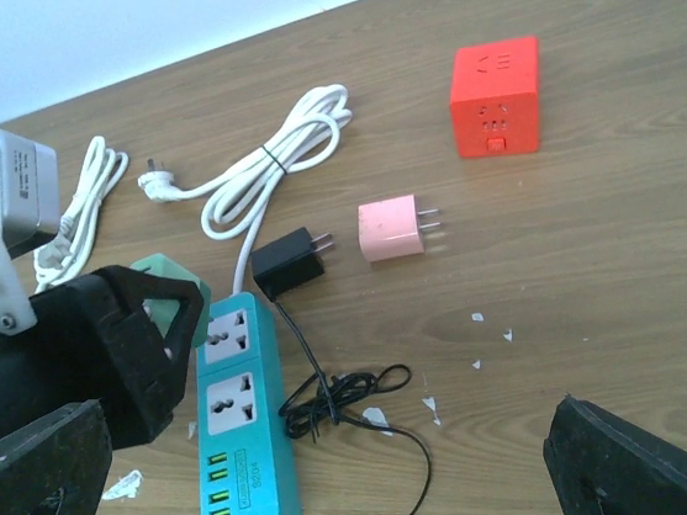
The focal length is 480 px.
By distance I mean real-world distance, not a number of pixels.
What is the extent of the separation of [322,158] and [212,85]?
9.30 inches

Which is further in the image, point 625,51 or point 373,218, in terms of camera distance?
point 625,51

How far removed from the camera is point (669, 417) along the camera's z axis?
24.9cm

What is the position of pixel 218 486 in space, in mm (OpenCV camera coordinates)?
(-72, 133, 274)

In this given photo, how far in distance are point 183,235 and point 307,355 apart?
199 mm

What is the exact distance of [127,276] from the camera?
196 mm

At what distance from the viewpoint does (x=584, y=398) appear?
0.875 ft

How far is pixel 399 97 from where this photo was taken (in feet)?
1.488

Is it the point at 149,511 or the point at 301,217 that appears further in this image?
the point at 301,217

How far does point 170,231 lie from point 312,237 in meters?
0.155

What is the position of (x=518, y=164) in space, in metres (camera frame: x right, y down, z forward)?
(0.131, -0.070, 0.367)

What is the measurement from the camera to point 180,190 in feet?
1.509

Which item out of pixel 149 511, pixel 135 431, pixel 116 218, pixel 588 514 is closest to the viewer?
pixel 588 514

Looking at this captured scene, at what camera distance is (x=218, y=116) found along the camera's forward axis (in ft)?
1.769

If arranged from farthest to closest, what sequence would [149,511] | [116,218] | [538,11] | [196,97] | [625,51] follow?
1. [196,97]
2. [116,218]
3. [538,11]
4. [625,51]
5. [149,511]

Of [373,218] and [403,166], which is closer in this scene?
[373,218]

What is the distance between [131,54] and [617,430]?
74.5 cm

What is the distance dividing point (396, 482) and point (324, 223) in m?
0.206

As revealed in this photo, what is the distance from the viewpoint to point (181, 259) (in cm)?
43.3

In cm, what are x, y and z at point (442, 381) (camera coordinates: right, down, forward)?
(6.0, 7.6, 29.7)

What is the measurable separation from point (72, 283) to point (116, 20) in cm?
59.3

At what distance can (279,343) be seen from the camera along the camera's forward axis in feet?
1.148

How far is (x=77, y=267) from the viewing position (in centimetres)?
46.8
